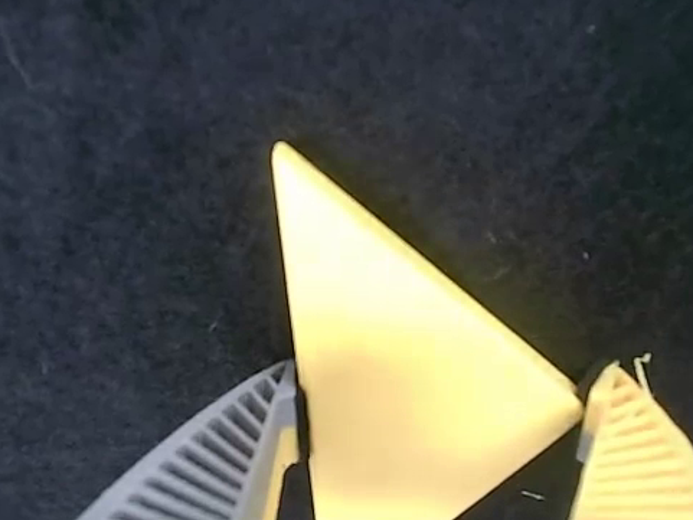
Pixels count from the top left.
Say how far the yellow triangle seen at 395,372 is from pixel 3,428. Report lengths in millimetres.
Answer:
78 millimeters
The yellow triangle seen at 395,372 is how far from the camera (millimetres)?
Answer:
The depth is 114 millimeters.
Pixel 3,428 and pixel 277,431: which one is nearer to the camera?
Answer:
The nearer one is pixel 277,431.
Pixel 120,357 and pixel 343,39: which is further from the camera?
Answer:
Pixel 120,357 is further away.
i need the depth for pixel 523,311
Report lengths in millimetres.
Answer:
113 millimeters, roughly.
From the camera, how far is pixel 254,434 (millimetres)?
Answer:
It's 106 millimeters away.
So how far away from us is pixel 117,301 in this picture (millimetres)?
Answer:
About 115 millimeters from the camera.
